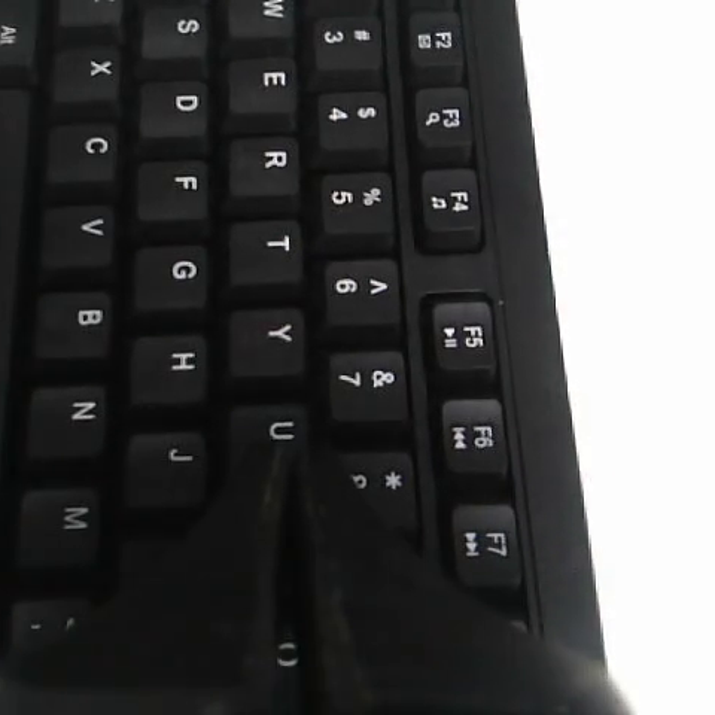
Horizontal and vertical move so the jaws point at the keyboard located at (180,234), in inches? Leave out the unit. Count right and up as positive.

-0.8, 1.5

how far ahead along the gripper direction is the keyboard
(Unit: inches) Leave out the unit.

1.9

